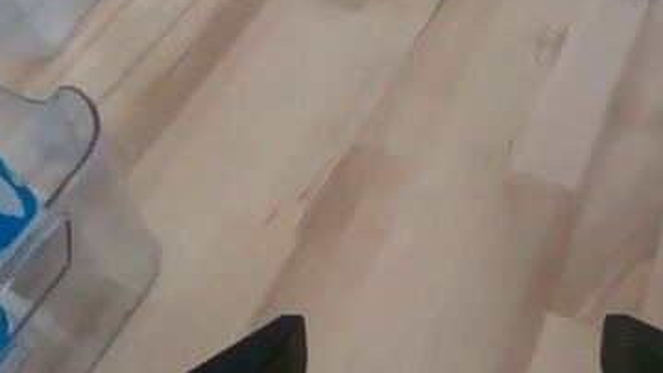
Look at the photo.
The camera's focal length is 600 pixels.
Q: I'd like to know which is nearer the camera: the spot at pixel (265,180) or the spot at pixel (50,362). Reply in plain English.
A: In the comparison between the spot at pixel (265,180) and the spot at pixel (50,362), the closer to the camera is the spot at pixel (50,362).
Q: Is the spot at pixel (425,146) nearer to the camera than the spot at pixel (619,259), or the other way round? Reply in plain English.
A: For the spot at pixel (619,259) versus the spot at pixel (425,146), closer to the camera is the spot at pixel (619,259).
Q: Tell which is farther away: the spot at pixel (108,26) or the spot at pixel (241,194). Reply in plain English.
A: Of the spot at pixel (108,26) and the spot at pixel (241,194), the one sitting further away is the spot at pixel (108,26).
